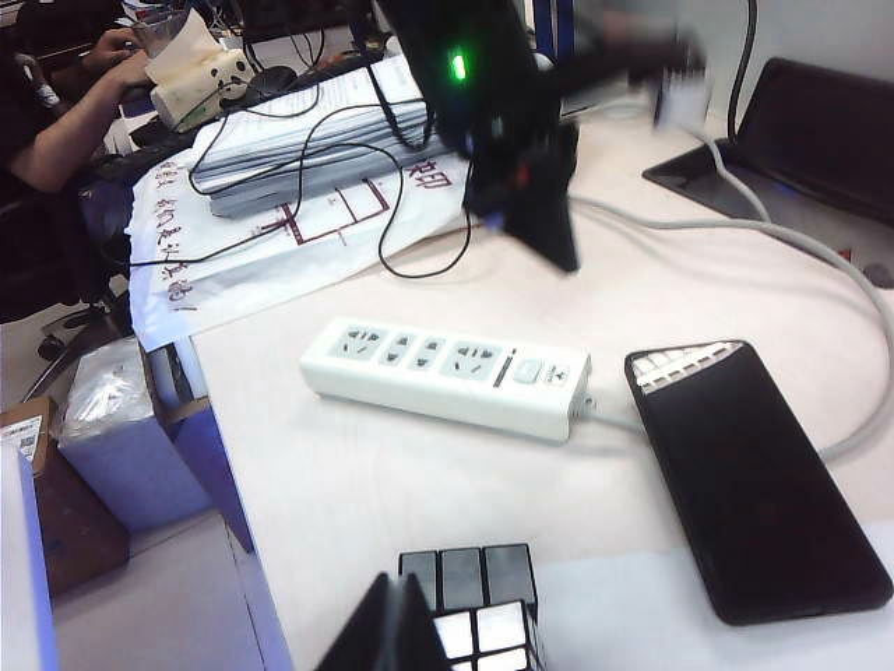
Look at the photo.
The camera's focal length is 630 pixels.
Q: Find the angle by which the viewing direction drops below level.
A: Around 39 deg
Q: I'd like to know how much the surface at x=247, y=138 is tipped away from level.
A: Around 1 deg
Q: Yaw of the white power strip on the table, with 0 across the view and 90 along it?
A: Around 23 deg
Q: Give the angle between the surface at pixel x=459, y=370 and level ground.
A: Around 1 deg
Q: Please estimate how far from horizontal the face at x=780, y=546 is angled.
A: Around 4 deg
